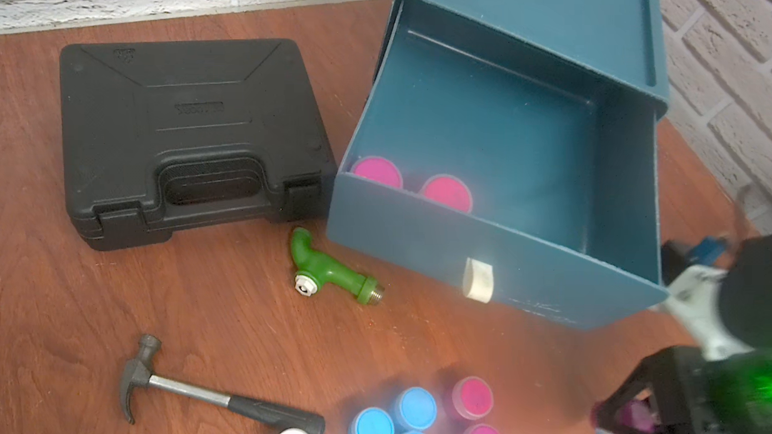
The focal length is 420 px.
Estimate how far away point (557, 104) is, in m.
0.35
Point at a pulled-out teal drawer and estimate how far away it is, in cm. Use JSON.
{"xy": [497, 274], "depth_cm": 24.1}
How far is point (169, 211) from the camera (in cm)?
37.6
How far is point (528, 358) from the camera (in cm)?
43.2
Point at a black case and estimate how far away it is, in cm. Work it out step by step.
Location: (187, 132)
Endpoints: (62, 149), (325, 134)
Span in the image = √((325 − 62)² + (149 − 134)²) = 263 px
True span ≈ 22.8 cm
Distance = focal length × true span ÷ span in the image = 420 × 22.8 ÷ 263 = 36.4 cm
